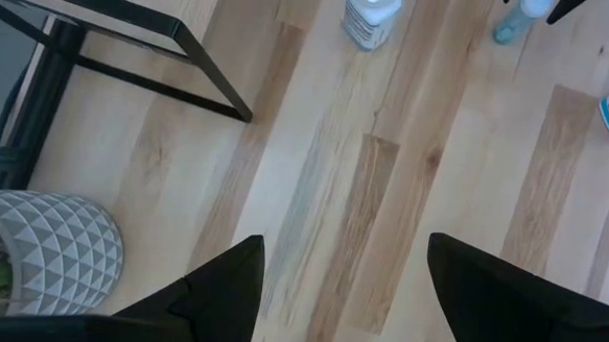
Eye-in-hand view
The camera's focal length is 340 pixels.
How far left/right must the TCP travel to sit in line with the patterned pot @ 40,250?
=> Left: 0.210 m.
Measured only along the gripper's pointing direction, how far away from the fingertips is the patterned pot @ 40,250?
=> 0.116 m.
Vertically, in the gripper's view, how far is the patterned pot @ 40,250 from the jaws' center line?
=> Down: 0.068 m.
